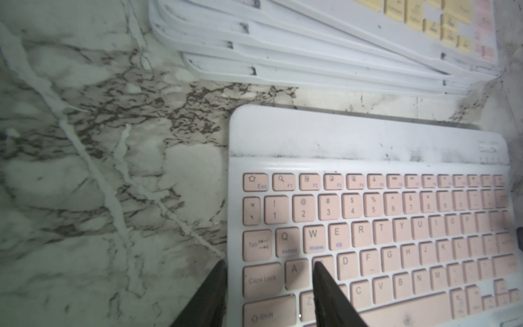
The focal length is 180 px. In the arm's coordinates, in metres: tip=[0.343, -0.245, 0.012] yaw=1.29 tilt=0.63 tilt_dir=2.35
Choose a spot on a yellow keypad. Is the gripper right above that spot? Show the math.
Yellow keypad: pixel (416, 19)
Spot straight below the gripper: (267, 269)
Error right in the image ≈ 0.096 m
Error up in the image ≈ 0.140 m
Image right, in the arm's axes = (cos(yaw), sin(yaw)) = (cos(1.29), sin(1.29)) = (0.277, 0.961)
Image up, in the arm's axes = (-sin(yaw), cos(yaw)) = (-0.961, 0.277)
Move = error right × image right + error up × image up = 0.096 × (0.277, 0.961) + 0.140 × (-0.961, 0.277) = (-0.108, 0.131) m
Target = tip + move = (0.343, -0.245) + (-0.108, 0.131) = (0.235, -0.114) m
Length of the move = √((-0.108)² + 0.131²) = 0.170 m
Lined up (within 0.02 m)? 0.170 ≥ 0.02, so no
